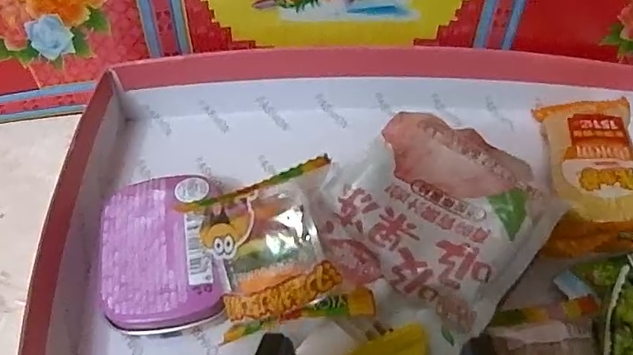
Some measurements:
The vector from the orange packet near 601,174 to the purple tub near 146,258 has a length of 17 centimetres.
The large white-pink packet near 435,224 measures 7 centimetres across.
The vector from the large white-pink packet near 435,224 to the red-rimmed white box near 64,232 has a length of 13 centimetres.
Seen from the camera, the purple tub near 146,258 lies at a depth of 16 centimetres.
